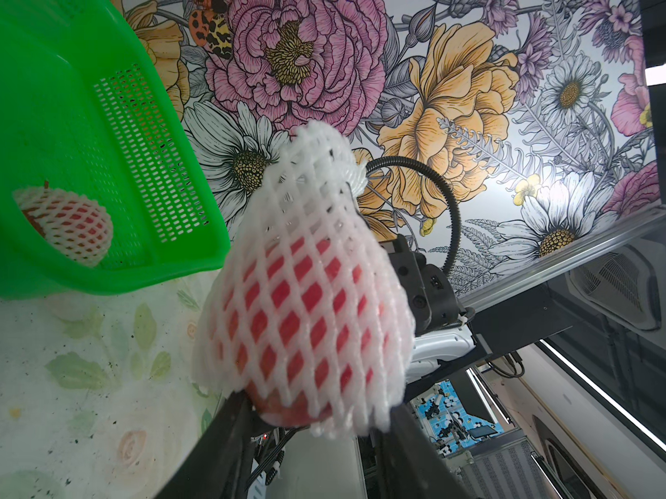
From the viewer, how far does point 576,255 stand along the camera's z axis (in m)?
0.72

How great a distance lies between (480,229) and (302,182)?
695mm

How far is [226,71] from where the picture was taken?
1.715 feet

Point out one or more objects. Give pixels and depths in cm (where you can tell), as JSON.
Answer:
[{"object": "apple", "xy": [292, 412], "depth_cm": 8.1}, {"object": "foam net", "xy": [312, 225]}]

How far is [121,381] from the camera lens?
0.839ft

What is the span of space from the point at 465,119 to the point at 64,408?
0.73 m

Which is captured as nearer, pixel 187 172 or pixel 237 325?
pixel 237 325

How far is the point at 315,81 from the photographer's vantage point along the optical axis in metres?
0.55

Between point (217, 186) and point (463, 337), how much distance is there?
0.53 meters

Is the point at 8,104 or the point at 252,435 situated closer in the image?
the point at 252,435

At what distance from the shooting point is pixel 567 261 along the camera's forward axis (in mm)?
722

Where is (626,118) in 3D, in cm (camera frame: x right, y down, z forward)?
(62.7, -26.6, 63.8)

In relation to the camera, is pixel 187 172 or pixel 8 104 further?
pixel 187 172

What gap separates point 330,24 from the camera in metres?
0.52

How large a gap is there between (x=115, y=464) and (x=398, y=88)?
660 mm

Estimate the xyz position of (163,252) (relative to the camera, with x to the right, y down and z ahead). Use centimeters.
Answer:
(-22.9, 0.3, 36.3)

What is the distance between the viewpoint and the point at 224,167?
58.2 centimetres

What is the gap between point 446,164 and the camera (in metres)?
0.63
